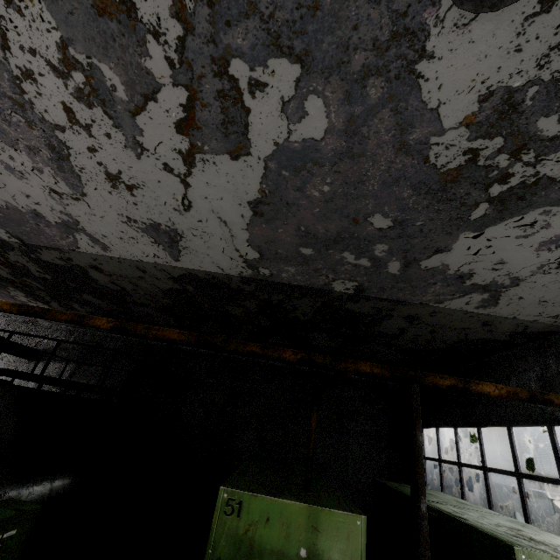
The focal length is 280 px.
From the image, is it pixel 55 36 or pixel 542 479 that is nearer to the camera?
pixel 55 36

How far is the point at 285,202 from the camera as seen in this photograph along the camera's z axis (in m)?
4.35

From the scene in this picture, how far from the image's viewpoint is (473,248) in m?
4.55

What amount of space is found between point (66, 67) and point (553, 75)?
4831 mm

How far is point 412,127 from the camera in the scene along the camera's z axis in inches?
120

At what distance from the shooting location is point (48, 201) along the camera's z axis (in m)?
5.38

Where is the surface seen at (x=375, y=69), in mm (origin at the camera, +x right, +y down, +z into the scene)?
(902, -1980, 2635)

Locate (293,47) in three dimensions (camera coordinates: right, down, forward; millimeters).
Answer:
(126, -2150, 2592)

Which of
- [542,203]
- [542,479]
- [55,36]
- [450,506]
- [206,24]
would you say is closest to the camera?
[206,24]

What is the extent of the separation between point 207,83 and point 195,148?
2.95ft

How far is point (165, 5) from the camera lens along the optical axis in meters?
2.48

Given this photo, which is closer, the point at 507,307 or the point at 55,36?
the point at 55,36

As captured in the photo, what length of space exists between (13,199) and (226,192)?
4.54 meters

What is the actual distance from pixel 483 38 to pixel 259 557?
6016mm

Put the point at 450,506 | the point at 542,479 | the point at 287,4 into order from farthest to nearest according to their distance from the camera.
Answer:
the point at 542,479
the point at 450,506
the point at 287,4

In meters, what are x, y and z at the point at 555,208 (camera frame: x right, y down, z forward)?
(3.58, -0.93, 3.64)

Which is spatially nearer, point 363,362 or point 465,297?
point 363,362

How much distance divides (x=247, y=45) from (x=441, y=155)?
2.40 m

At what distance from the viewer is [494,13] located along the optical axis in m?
2.18

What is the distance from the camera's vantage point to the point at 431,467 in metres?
15.7

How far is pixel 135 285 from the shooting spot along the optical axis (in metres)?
8.45

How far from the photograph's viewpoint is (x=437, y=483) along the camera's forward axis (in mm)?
15258

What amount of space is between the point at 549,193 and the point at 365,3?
10.3 feet
